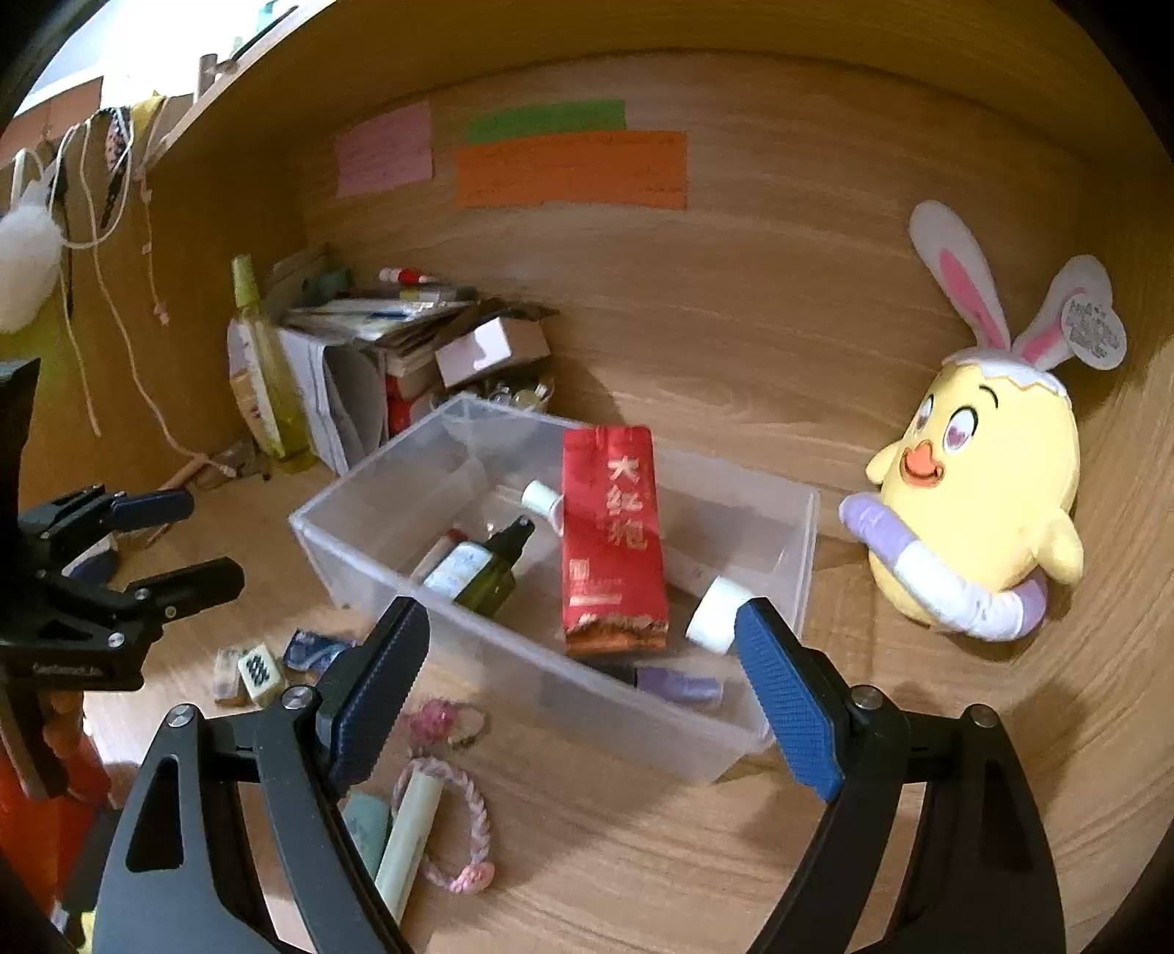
<question>Which way, left or right, should you tell someone standing in front of the camera and facing it to turn so the yellow bunny-eared plush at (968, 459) is straight ahead? Answer in JSON.</question>
<answer>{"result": "left"}</answer>
<question>After a 90-degree counterclockwise rotation of the image, is the red packet at (613, 568) positioned below or above the yellow bunny-eared plush? Answer in JSON.</question>
<answer>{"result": "below"}</answer>
